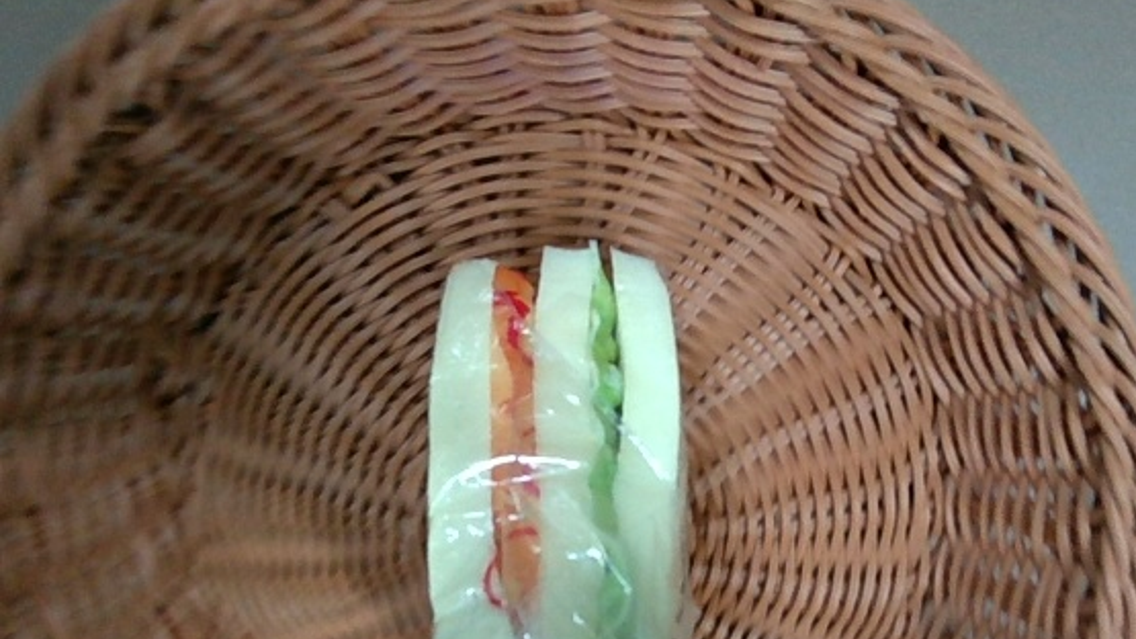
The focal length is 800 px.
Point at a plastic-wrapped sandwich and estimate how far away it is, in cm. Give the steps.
Position in the image: (557, 500)
Endpoints: (430, 569), (682, 569)
Apparent span = 682 - 430 = 252 px
True span: about 4.2 cm
Distance = focal length * true span / apparent span = 800 * 4.2 / 252 = 13.3 cm
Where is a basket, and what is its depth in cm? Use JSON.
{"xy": [348, 105], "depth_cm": 18.9}
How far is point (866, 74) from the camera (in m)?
0.17
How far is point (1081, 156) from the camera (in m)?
0.21
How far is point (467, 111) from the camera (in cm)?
19.7
